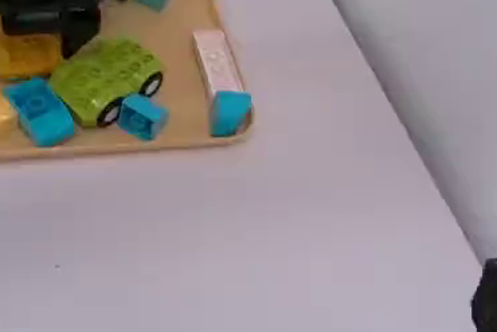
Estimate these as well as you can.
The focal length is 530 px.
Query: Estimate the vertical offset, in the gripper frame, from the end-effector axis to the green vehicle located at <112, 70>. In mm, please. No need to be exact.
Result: Down 104 mm.
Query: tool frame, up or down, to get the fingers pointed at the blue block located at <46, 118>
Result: Down.
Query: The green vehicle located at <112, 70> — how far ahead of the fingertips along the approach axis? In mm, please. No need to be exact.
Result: 347 mm.
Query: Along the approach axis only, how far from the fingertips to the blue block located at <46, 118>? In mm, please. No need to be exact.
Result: 287 mm.
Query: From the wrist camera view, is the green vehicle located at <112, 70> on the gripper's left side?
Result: Yes.
